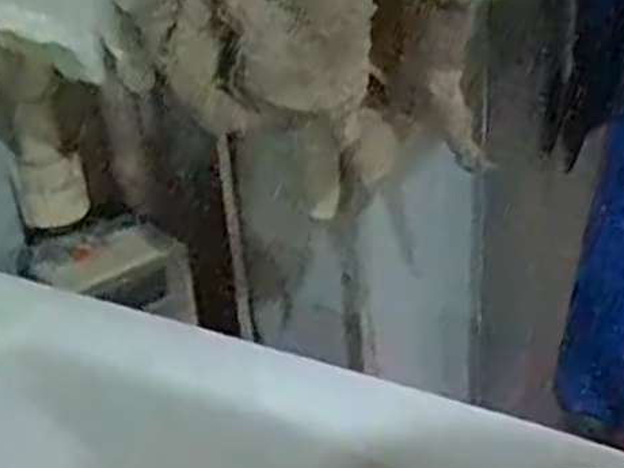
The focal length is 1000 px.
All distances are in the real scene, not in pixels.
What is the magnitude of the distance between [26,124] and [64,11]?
5.15 inches

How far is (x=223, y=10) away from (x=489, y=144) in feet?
0.52

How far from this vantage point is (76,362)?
53.3 centimetres

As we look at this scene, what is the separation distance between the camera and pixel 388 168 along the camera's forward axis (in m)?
0.55

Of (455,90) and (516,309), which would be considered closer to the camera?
(455,90)

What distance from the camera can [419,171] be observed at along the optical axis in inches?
21.41

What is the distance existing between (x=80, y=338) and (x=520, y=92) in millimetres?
263

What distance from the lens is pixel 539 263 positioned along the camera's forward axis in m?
0.59

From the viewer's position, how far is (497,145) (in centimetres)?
50.5

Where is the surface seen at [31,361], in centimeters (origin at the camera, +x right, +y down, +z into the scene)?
(-15.2, 6.9, 54.4)

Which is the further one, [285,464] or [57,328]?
[57,328]

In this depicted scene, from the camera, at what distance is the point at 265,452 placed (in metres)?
0.49

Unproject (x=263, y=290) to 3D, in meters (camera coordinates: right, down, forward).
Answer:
(-0.031, 0.037, 0.639)

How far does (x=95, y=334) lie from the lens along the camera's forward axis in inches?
21.18

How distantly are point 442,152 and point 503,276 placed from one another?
0.12 m

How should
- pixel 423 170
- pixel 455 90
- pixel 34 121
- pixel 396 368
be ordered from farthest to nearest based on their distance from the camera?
pixel 396 368 → pixel 34 121 → pixel 423 170 → pixel 455 90

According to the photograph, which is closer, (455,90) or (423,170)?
(455,90)

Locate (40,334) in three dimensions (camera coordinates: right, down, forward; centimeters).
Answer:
(-14.8, 5.5, 54.4)

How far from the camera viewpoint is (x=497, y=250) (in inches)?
23.15

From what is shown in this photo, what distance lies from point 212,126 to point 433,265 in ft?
0.60

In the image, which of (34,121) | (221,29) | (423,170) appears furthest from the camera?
(34,121)

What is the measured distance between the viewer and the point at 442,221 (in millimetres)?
578

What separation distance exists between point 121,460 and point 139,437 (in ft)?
0.07
